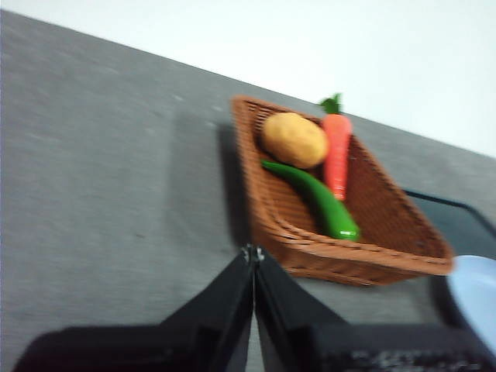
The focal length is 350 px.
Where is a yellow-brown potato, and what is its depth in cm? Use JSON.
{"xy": [293, 139], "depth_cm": 44.8}
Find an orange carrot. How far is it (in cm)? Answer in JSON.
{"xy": [336, 153], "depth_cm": 46.0}
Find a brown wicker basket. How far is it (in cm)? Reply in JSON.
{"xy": [387, 256], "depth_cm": 27.8}
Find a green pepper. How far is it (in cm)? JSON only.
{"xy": [318, 200], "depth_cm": 37.9}
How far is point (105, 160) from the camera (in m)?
0.357
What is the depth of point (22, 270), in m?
0.229
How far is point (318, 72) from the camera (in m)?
0.802
